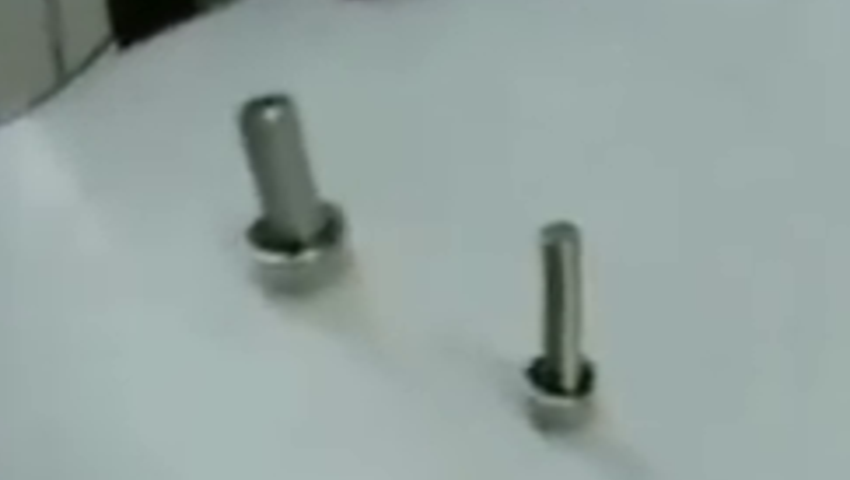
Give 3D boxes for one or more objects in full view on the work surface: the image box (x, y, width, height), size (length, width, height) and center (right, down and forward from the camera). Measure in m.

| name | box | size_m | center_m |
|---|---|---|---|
| silver metal bolt | [525, 221, 70, 210] | [0.017, 0.010, 0.060] | [0.034, 0.025, 0.181] |

